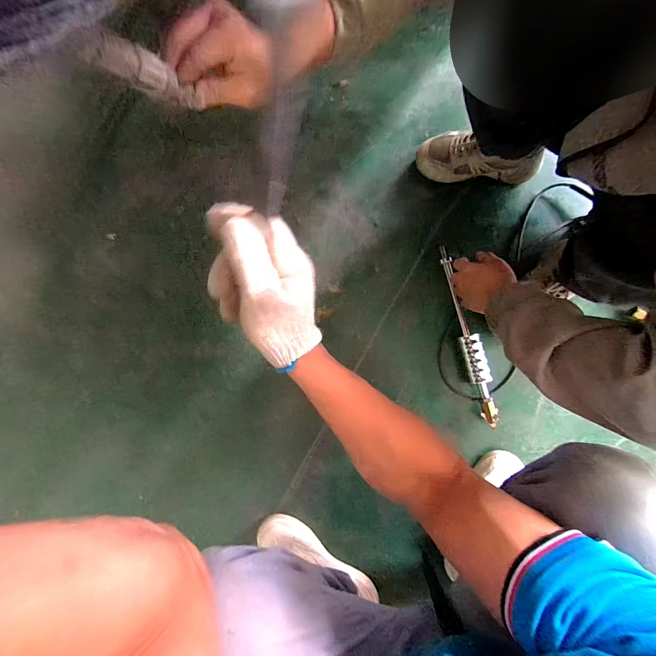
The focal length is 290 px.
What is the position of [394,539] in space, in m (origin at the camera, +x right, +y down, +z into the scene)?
(0.136, 0.432, 0.601)

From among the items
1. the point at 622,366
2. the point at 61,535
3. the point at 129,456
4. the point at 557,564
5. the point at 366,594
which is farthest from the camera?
the point at 129,456

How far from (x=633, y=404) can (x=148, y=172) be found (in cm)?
103.5

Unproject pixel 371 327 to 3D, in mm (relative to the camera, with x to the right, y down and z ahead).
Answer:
(98, -1, 674)

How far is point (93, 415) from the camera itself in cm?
74.4

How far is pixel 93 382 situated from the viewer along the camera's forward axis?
0.749 m

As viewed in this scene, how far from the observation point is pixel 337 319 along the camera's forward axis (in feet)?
2.265

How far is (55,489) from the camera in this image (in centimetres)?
74.5

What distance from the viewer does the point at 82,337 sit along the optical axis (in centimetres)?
77.6

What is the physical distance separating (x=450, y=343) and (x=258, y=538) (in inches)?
22.62

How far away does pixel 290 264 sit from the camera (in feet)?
0.791

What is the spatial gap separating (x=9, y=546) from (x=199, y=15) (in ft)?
1.264

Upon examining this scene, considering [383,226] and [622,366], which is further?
[383,226]

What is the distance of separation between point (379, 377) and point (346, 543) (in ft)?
1.154

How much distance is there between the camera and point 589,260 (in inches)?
16.64

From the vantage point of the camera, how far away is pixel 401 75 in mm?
719

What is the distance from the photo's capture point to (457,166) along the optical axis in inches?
24.89

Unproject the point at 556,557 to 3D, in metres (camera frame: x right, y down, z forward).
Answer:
(0.160, 0.161, 0.207)

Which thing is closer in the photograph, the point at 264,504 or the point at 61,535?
the point at 61,535

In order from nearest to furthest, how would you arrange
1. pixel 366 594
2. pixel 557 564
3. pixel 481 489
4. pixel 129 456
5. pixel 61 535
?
pixel 61 535, pixel 557 564, pixel 481 489, pixel 366 594, pixel 129 456

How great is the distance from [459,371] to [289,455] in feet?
1.366

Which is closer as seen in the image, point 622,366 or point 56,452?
point 622,366

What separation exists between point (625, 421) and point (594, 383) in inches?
1.42
